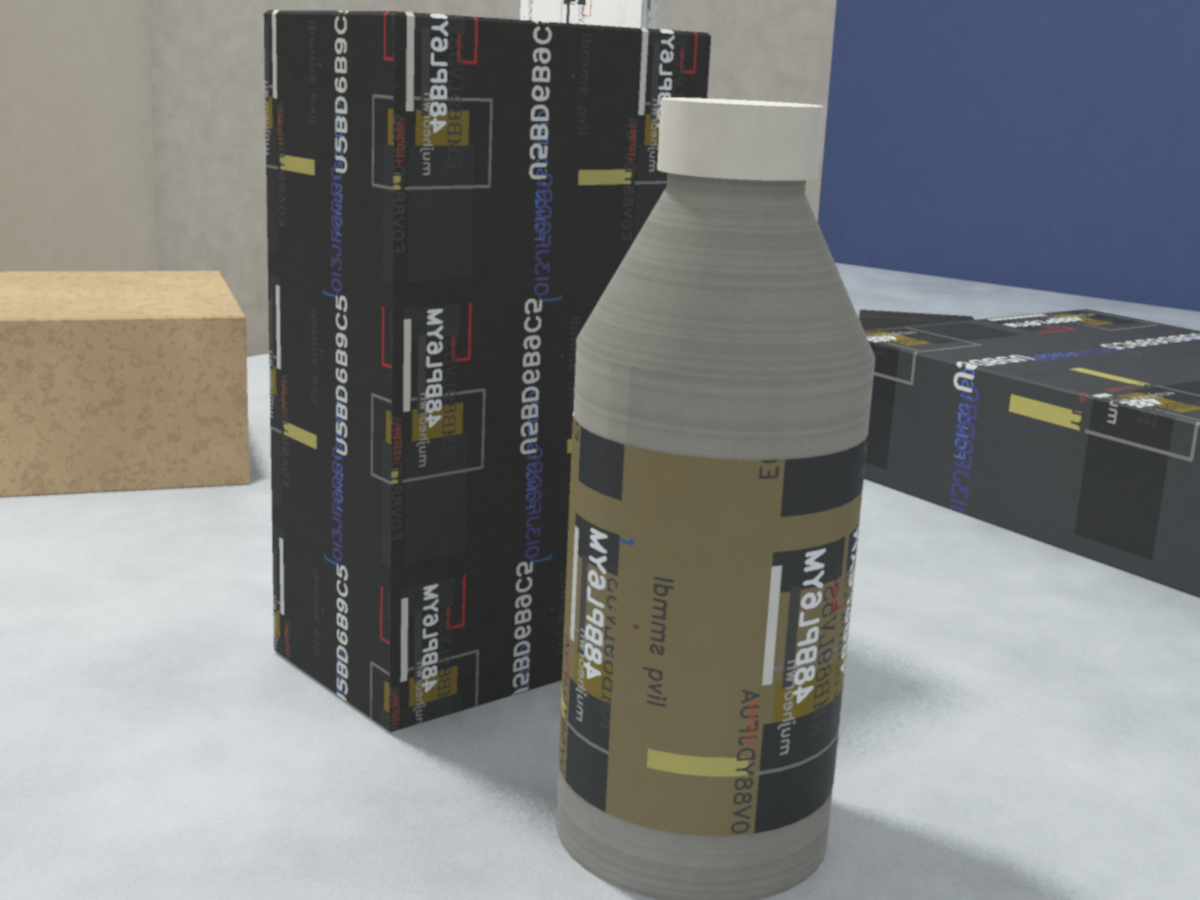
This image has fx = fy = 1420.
Question: Report the depth value at the bottle @ (713,523).
Answer: 10.1in

Question: How far into the scene is the box @ (441,330), counting from the camera?
Answer: 12.7in

Question: Is the point at (637,377) less than 6in away from where the picture was taken? Write 1 for yes and 0 for no.
Answer: 0

